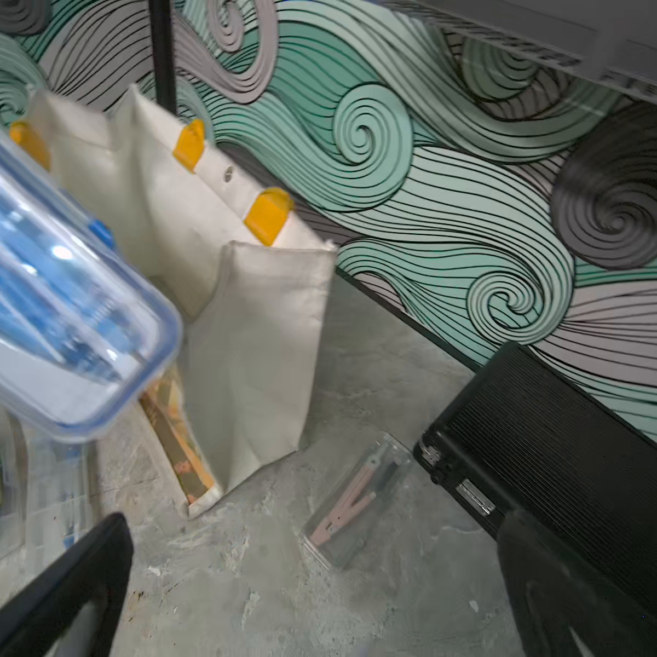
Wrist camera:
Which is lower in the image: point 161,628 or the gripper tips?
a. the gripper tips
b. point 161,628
b.
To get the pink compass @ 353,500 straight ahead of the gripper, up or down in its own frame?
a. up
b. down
b.
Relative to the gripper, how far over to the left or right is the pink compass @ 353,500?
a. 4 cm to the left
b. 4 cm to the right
b.
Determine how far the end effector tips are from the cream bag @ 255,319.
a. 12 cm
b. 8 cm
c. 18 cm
c.
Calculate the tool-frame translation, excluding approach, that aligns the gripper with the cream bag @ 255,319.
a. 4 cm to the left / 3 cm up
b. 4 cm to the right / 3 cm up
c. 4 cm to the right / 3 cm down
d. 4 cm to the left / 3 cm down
d.
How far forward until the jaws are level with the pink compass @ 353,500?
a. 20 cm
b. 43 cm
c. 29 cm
a.
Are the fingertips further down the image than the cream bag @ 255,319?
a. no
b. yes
b.
